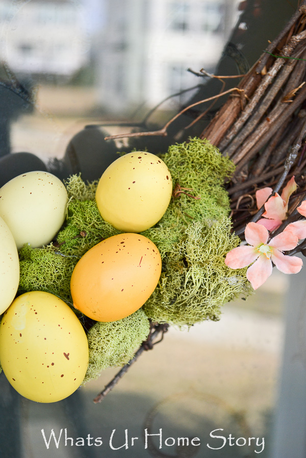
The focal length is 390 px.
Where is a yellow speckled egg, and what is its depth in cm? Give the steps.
Location: (116, 277)
Edges: (79, 309), (153, 243)
Apparent span = √((153 - 79)² + (309 - 243)²) = 99 px
Real span ≈ 5.3 cm
Distance = focal length × real span / apparent span = 390 × 5.3 / 99 = 20.9 cm
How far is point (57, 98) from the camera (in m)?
0.272
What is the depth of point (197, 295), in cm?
21.8
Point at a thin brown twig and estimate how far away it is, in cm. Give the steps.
Location: (166, 126)
Edges: (105, 139), (243, 89)
Apparent span = √((243 - 105)² + (139 - 89)²) = 147 px
Real span ≈ 9.3 cm
Distance = focal length × real span / apparent span = 390 × 9.3 / 147 = 24.7 cm
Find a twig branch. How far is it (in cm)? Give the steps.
Location: (133, 360)
Edges: (94, 403), (166, 323)
Apparent span = √((166 - 94)² + (403 - 323)²) = 108 px
Real span ≈ 7.4 cm
Distance = focal length × real span / apparent span = 390 × 7.4 / 108 = 26.7 cm
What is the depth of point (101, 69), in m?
0.272
